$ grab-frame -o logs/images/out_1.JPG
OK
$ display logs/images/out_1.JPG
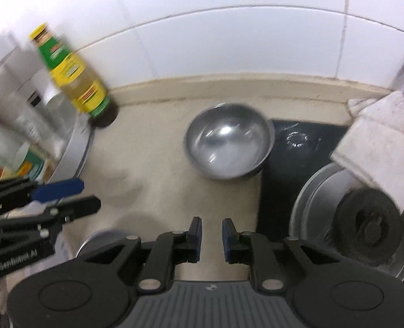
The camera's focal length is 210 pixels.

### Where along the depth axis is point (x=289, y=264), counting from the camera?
~2.9 inches

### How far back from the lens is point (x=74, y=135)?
~13.9 inches

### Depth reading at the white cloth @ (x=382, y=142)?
~8.7 inches

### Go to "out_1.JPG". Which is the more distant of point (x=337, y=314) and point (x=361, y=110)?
point (x=361, y=110)

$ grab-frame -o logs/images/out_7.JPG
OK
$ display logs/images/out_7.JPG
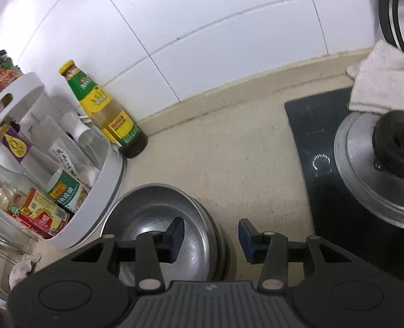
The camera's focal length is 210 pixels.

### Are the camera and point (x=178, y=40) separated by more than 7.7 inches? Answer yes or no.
yes

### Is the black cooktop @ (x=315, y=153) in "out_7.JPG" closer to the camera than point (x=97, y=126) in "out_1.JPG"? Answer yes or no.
yes

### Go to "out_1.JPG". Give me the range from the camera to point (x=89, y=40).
~12.1 inches

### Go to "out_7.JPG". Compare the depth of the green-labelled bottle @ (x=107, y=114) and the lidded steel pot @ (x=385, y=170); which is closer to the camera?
the lidded steel pot

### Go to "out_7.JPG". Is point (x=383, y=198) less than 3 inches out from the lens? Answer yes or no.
no

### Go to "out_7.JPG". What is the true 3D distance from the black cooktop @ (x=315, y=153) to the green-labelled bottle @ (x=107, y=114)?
~15.2 inches

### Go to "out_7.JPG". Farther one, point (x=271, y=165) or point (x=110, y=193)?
point (x=110, y=193)

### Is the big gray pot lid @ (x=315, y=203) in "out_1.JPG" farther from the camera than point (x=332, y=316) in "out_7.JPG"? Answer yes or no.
yes

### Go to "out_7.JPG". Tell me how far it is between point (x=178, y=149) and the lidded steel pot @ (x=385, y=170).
~13.6 inches

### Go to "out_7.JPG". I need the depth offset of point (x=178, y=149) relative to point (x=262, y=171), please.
~5.2 inches

